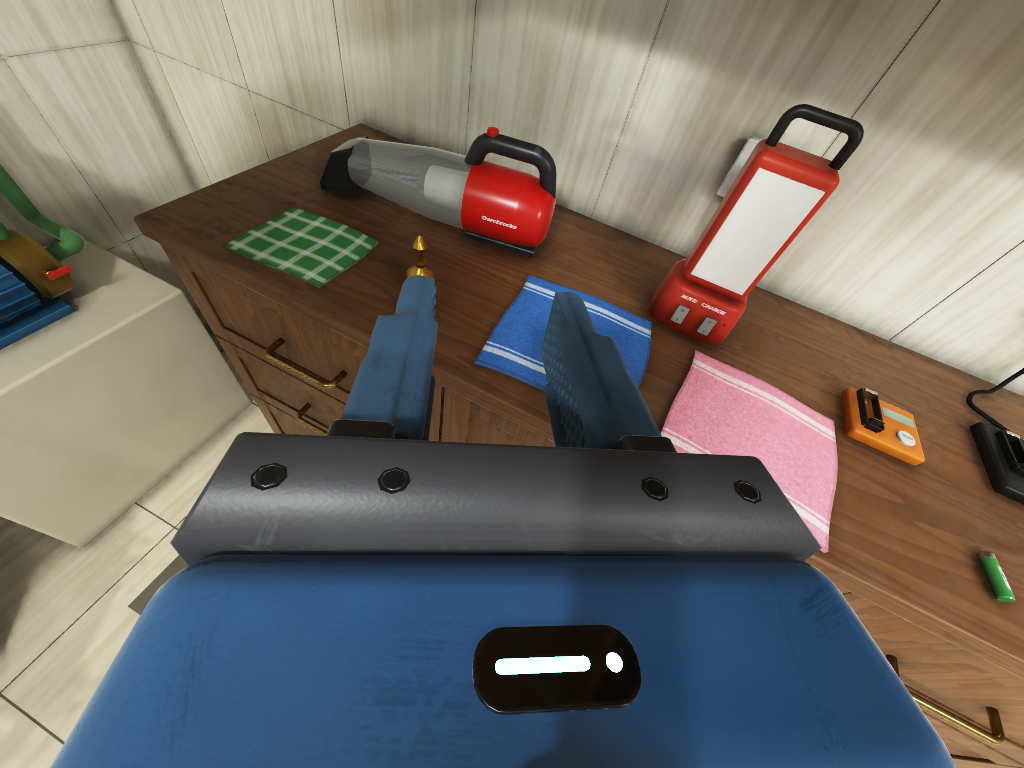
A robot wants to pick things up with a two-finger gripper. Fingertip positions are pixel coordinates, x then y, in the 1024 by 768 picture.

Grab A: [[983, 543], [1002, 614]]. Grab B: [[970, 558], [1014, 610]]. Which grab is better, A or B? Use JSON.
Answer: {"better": "A", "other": "slips"}

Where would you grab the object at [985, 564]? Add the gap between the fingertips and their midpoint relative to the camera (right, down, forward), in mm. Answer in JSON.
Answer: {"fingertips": [[960, 534], [1020, 622]], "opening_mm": 86, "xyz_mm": [515, 207, 425]}

